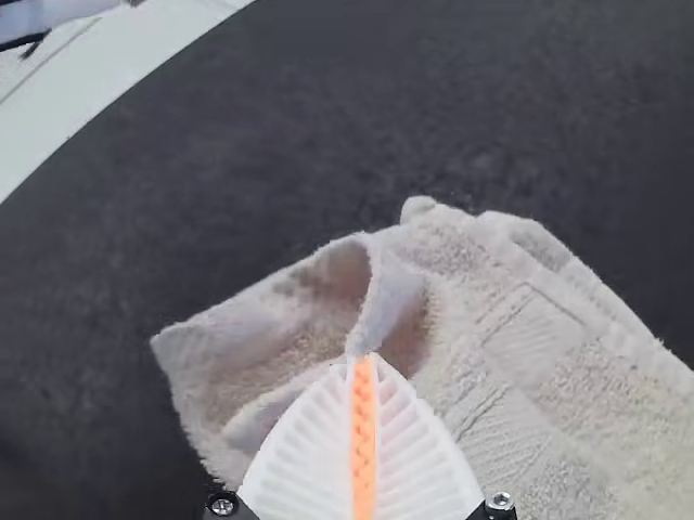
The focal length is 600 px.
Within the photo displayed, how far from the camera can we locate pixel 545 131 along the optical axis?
252 millimetres

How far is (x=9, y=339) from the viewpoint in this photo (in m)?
0.27

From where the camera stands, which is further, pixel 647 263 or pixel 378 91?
pixel 378 91

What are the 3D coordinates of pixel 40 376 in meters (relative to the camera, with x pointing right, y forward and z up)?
(-0.154, 0.250, -0.051)

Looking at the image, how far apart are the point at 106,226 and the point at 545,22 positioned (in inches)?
10.56

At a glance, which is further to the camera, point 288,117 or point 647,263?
point 288,117

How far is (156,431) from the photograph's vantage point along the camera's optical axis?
0.22 meters

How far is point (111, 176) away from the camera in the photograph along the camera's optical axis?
1.028 feet

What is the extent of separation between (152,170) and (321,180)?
102mm

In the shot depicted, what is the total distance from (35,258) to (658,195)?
320mm

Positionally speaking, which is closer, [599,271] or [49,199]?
[599,271]

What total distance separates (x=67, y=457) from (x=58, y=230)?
14.0cm

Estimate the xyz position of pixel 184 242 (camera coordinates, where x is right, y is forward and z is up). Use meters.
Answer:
(-0.079, 0.268, 0.014)

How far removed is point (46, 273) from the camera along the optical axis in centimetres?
28.5

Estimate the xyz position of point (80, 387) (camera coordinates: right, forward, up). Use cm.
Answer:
(-12.4, 24.0, -5.2)

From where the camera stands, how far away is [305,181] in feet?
0.89

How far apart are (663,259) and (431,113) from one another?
13.2 cm

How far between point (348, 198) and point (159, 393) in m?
0.12

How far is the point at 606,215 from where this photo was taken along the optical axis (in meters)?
0.22

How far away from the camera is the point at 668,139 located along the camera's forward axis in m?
0.23

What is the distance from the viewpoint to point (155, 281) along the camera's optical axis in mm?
260
